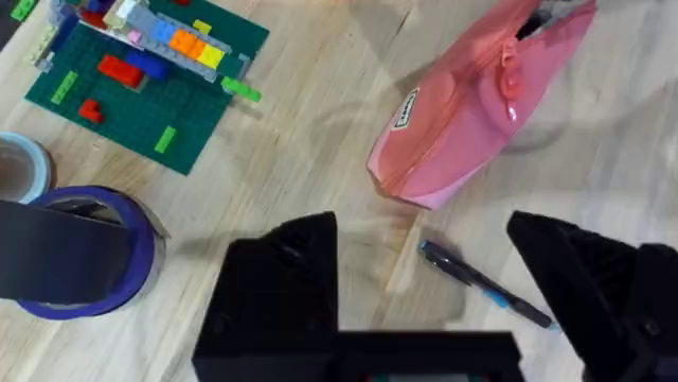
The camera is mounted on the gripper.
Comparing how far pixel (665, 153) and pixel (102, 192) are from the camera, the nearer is pixel (102, 192).
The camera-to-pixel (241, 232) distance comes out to 338 millimetres.
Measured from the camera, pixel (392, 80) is 376 millimetres away.
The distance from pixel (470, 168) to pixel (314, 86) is 163 millimetres.
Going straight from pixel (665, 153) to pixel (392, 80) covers 284 millimetres.
